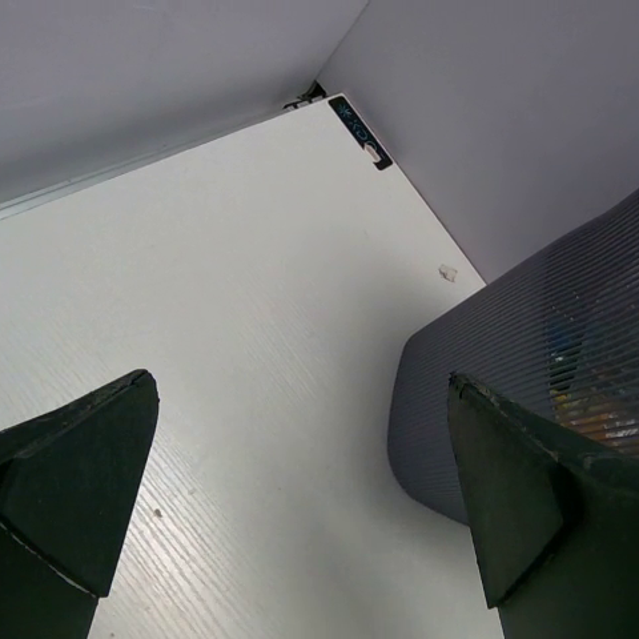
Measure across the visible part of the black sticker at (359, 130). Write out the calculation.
True size ≈ 11.0 cm
Edges: (335, 97), (386, 167)
Size in the image = √((386 - 335)² + (167 - 97)²) = 87 px
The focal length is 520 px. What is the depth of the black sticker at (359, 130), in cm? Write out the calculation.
Depth = focal length × true size / size in the image = 520 × 11.0 / 87 = 65.7 cm
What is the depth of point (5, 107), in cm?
36.6
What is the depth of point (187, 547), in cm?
38.0
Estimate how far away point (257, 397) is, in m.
0.46
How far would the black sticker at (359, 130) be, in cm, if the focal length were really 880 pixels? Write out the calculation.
Depth = focal length × true size / size in the image = 880 × 11.0 / 87 = 111.3 cm
